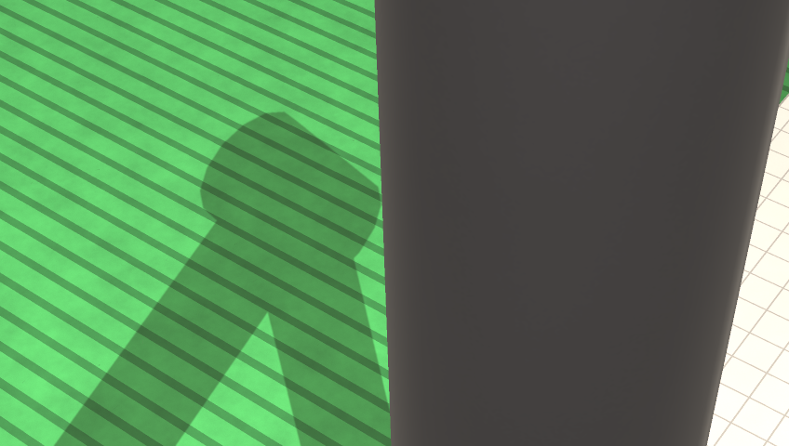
(1) Is the point at x=20, y=438 more distant from the camera than 33 inches?
Solution: yes
(2) Find which of the point at x=448, y=248 and the point at x=504, y=31 lies farther from the camera.
Solution: point at x=448, y=248
(3) For this image, determine the depth of the point at x=395, y=59. (Unit: inches)
Solution: 6.7
(4) Camera-to-point at x=406, y=112 range? (Unit: inches)
Solution: 6.9
(5) In this picture, how far from the camera is the point at x=420, y=251? (Unit: inches)
Solution: 7.4
(6) What is the distance between the point at x=406, y=112 and the point at x=504, y=31, measured point to point? (Unit: inches)
Solution: 1.0
(7) Range to the point at x=444, y=371? (Unit: inches)
Solution: 7.8
(8) Tell me how far it is between the point at x=448, y=248 and the point at x=20, y=438. (Unit: inches)
Solution: 67.1
